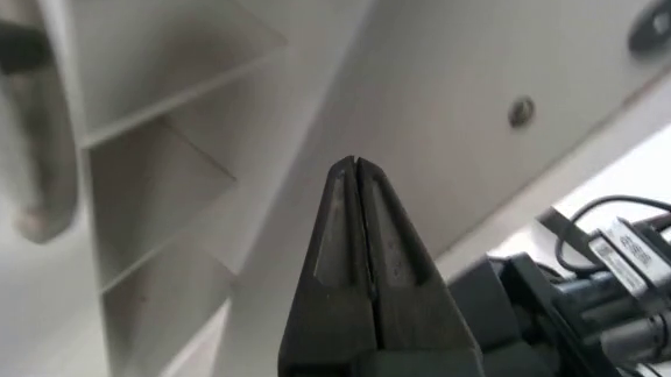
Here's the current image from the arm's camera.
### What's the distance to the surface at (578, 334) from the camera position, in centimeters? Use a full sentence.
The distance from the camera to the surface at (578, 334) is 23.6cm.

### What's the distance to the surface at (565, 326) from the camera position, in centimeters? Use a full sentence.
The distance from the camera to the surface at (565, 326) is 24.0cm.

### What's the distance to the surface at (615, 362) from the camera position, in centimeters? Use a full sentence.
The distance from the camera to the surface at (615, 362) is 23.2cm.

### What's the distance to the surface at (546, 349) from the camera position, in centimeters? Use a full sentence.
The distance from the camera to the surface at (546, 349) is 24.2cm.

